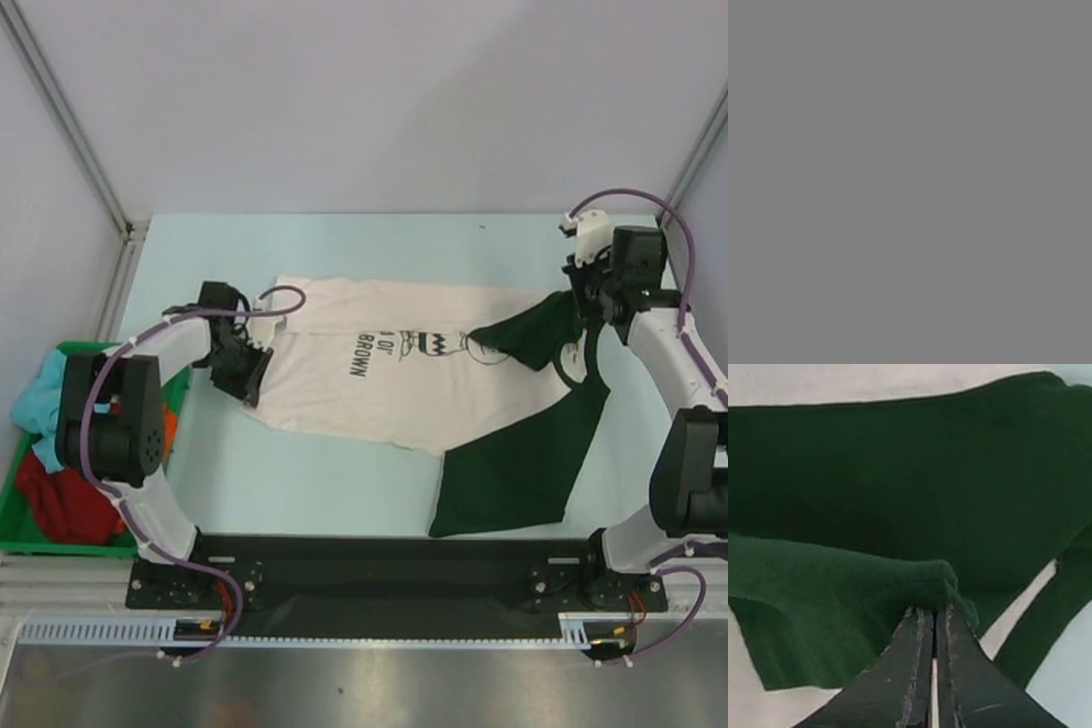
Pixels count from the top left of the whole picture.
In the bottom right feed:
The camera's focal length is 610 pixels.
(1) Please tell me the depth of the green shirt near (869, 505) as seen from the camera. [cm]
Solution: Roughly 30.3 centimetres.
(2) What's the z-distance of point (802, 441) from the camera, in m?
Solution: Estimated at 0.298 metres.
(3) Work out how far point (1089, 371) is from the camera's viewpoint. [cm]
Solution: I'd say 33.3 centimetres.
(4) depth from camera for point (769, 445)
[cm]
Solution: 29.6 centimetres or so.
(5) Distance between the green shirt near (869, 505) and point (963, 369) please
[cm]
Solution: Best guess: 8.8 centimetres.
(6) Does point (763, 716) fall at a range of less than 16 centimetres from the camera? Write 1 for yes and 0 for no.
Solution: 0
